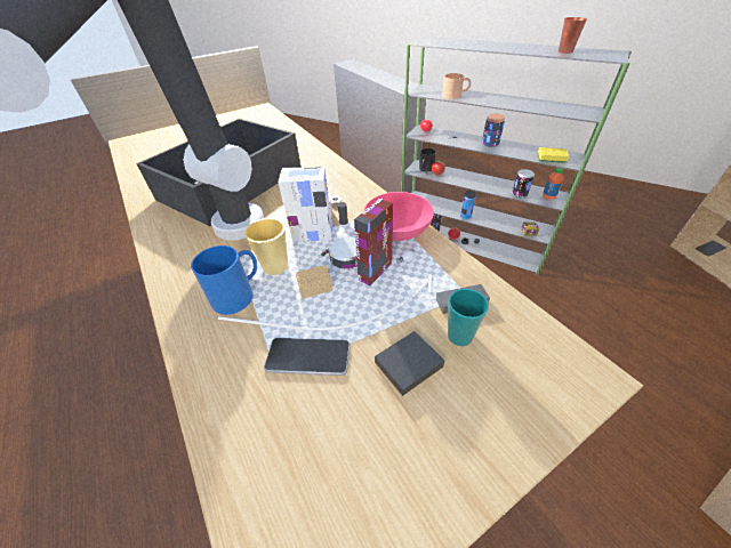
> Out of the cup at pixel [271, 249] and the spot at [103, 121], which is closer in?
The cup at pixel [271, 249], I think.
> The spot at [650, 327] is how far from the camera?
Depth: 62.5 in.
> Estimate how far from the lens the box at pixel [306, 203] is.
The box at pixel [306, 203] sits about 32.5 in away.
